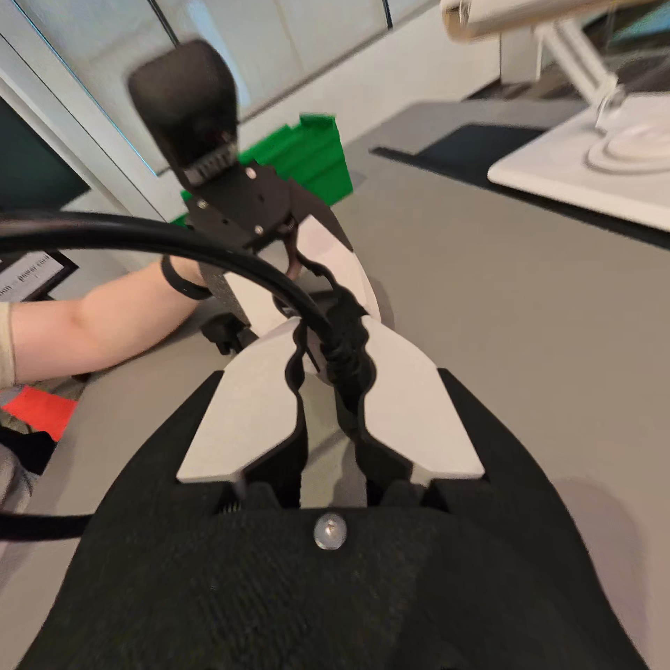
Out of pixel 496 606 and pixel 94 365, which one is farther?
pixel 94 365

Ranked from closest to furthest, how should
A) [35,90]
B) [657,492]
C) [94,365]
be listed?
[657,492] → [94,365] → [35,90]

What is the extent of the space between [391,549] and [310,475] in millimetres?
149

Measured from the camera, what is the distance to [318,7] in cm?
209.6

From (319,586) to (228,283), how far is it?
0.591 ft

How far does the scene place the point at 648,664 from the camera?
9.4 cm

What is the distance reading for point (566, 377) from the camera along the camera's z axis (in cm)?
15.9

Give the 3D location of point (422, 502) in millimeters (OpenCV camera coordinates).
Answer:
(21, 40, 67)

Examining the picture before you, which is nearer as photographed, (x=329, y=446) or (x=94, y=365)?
(x=329, y=446)

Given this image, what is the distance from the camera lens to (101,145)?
7.074 feet

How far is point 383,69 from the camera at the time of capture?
236.6 cm

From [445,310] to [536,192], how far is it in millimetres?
157

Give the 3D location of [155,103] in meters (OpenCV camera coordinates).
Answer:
(-0.073, -0.095, 0.115)

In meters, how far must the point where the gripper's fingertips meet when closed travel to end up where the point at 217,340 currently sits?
0.18

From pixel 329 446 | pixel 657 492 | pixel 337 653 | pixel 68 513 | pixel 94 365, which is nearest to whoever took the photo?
pixel 337 653

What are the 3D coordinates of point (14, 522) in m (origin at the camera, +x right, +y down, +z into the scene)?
(-0.098, 0.057, 0.086)

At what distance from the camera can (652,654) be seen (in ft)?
0.31

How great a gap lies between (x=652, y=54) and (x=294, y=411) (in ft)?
10.80

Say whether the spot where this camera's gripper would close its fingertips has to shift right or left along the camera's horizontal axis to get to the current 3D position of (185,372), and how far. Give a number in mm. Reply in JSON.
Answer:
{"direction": "left", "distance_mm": 171}

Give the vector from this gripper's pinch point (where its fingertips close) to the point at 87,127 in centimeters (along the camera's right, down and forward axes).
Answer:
(-183.3, -153.2, 194.0)

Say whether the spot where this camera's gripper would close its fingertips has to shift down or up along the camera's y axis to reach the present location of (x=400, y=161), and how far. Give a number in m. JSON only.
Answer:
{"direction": "up", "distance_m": 0.276}

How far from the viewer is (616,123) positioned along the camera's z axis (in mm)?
276

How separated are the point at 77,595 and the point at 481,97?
366.8cm

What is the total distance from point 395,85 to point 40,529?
3.31m

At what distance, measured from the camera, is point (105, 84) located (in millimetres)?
2030

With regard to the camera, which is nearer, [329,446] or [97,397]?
[329,446]

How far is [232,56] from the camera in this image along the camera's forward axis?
2.14 meters
